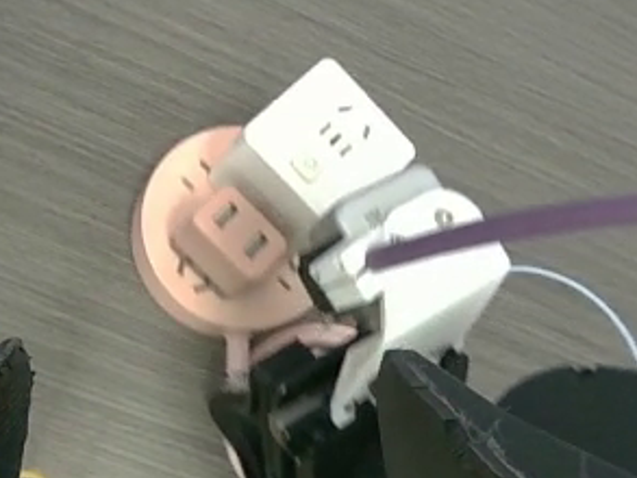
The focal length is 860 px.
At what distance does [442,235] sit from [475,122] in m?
0.256

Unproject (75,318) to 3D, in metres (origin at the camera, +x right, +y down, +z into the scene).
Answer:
(-0.116, 0.038, 0.396)

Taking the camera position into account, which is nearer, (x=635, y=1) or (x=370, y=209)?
(x=370, y=209)

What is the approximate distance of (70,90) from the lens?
0.423 m

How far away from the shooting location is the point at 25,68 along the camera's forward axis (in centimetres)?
41.7

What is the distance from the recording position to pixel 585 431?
21.5 cm

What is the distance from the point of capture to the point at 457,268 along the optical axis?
0.899 feet

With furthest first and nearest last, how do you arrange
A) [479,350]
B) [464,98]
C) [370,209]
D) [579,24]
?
[579,24] > [464,98] > [479,350] > [370,209]

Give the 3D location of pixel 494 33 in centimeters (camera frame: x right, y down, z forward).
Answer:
(10.4, -12.3, 52.7)

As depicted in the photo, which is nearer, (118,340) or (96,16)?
(118,340)

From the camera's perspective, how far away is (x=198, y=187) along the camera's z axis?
0.402m

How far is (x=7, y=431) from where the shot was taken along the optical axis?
5.02 inches

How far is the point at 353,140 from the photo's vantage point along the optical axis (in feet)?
1.085

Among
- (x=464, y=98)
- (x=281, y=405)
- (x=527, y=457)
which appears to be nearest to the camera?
(x=527, y=457)

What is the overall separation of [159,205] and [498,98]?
0.736ft

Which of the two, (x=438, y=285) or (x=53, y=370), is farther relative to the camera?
(x=53, y=370)

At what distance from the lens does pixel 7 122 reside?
407 mm

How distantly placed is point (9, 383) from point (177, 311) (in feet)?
0.912

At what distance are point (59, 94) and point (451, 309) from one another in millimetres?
243

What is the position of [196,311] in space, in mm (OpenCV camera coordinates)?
(-57, 34, 394)

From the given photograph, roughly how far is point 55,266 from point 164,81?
0.114 meters

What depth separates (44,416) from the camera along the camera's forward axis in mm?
380

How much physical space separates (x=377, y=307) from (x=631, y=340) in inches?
11.38
